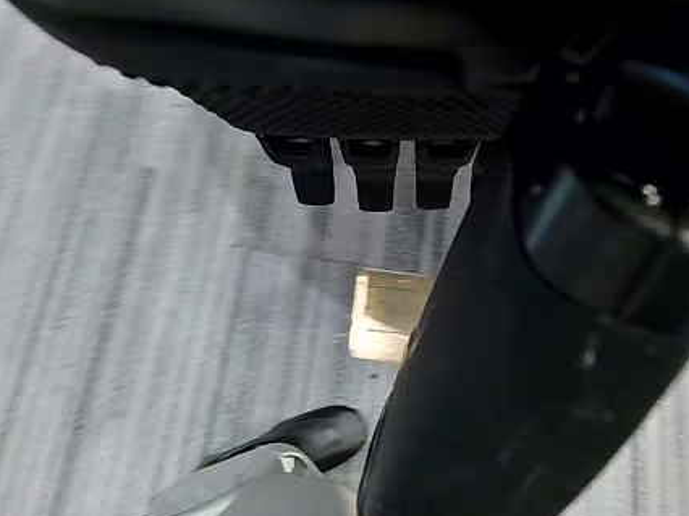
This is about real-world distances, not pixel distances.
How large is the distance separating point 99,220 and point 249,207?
17.6 cm

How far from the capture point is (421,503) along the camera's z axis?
79 mm

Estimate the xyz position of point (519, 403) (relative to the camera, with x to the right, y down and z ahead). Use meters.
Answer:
(0.022, 0.018, 0.059)

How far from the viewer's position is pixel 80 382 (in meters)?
0.591

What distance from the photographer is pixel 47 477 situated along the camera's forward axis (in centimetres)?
56.3

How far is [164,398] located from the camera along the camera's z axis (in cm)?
58.6

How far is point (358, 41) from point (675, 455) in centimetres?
72.2

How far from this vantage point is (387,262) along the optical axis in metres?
0.635

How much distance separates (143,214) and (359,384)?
1.114 feet

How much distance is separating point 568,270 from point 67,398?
2.131 feet

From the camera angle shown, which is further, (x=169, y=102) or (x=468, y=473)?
(x=169, y=102)

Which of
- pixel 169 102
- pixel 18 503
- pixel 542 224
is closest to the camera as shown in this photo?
pixel 542 224

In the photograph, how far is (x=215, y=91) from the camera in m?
0.074

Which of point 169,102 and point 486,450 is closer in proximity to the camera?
point 486,450

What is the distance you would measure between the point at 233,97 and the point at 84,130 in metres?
0.694

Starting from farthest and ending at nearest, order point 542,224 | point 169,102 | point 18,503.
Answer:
point 169,102
point 18,503
point 542,224

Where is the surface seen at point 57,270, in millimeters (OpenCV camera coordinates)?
(-332, 18, 628)

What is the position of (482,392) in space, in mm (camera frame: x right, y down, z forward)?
(18, 18, 62)

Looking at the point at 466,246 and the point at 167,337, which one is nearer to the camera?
the point at 466,246

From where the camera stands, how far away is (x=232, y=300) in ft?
2.030

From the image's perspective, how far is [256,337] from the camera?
1.987 feet

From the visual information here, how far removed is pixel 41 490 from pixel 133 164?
0.387m

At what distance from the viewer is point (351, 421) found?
567mm
